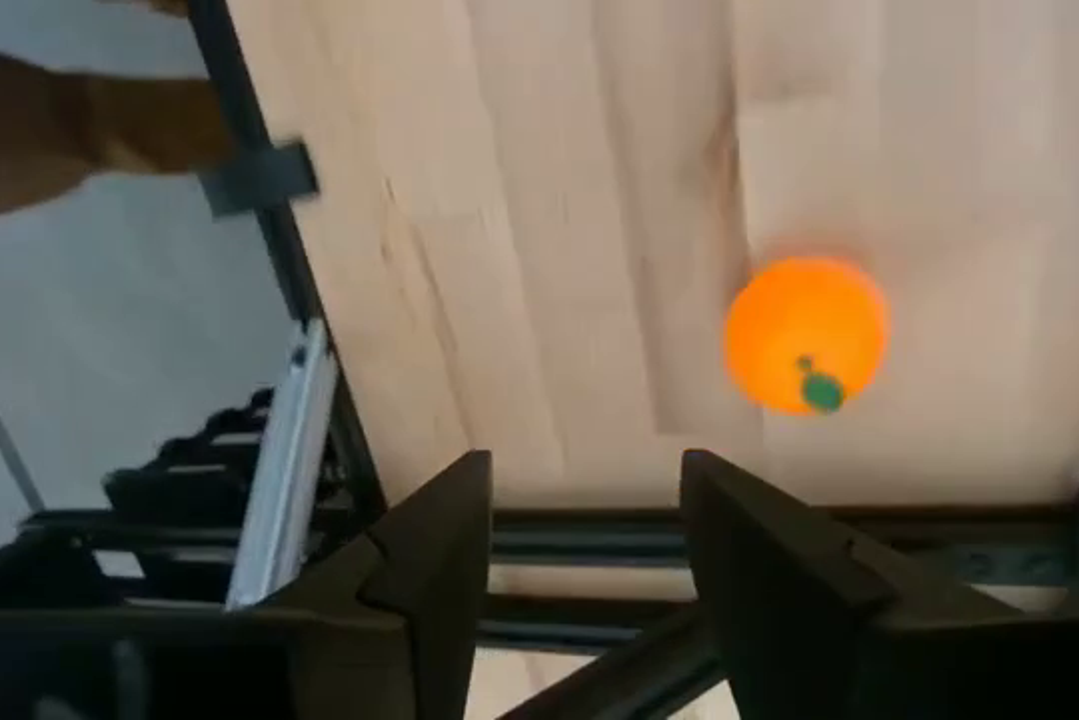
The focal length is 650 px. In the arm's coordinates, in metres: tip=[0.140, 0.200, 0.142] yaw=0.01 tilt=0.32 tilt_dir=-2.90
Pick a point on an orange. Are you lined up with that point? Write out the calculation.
Orange: pixel (808, 335)
Where the gripper would land: (694, 246)
Offset right in the image ~ 0.042 m
Offset up in the image ~ -0.014 m
Image right, in the arm's axes = (cos(yaw), sin(yaw)) = (cos(0.01), sin(0.01)) = (1.000, 0.010)
Image up, in the arm's axes = (-sin(yaw), cos(yaw)) = (-0.010, 1.000)
Move = offset right * image right + offset up * image up = 0.042 * (1.000, 0.010) + (-0.014) * (-0.010, 1.000) = (0.042, -0.014) m
Target = tip + move = (0.140, 0.200) + (0.042, -0.014) = (0.182, 0.186) m
Length of the move = sqrt(0.042**2 + (-0.014)**2) = 0.044 m
Lined up (within 0.02 m)? 0.044 >= 0.02, so no
